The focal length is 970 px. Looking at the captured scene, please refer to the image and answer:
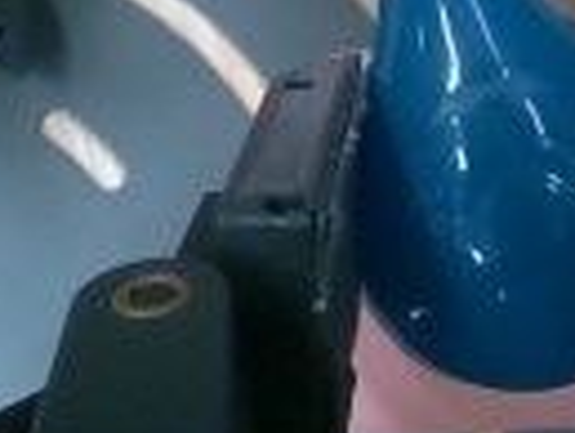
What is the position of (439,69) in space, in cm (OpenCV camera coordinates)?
(1.6, -1.5, 9.7)

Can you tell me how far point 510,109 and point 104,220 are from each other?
165 millimetres

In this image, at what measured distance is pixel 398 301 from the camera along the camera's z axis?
101 mm

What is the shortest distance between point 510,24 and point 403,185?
2.1cm

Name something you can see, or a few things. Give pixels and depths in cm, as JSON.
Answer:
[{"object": "glossy blue teardrop-shaped bottle", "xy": [510, 212], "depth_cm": 9.2}]

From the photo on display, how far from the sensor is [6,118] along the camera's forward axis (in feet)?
0.808

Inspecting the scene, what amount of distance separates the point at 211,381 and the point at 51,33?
0.199m

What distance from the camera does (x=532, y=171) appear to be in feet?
0.299

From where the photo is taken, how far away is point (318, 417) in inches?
3.13

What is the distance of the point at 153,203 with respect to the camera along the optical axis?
0.244m

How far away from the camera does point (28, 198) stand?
0.803ft

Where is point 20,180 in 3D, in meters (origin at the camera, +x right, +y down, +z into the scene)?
(-0.063, -0.009, 0.245)

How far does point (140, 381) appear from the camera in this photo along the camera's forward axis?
65 millimetres

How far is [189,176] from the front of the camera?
0.801 ft
